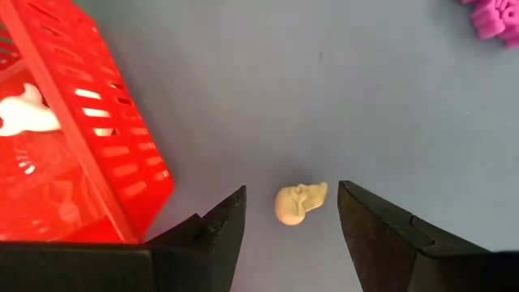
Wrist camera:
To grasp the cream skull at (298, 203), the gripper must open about 0.6 inches.
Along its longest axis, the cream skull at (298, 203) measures 0.9 inches.
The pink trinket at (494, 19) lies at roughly 3.7 inches from the camera.
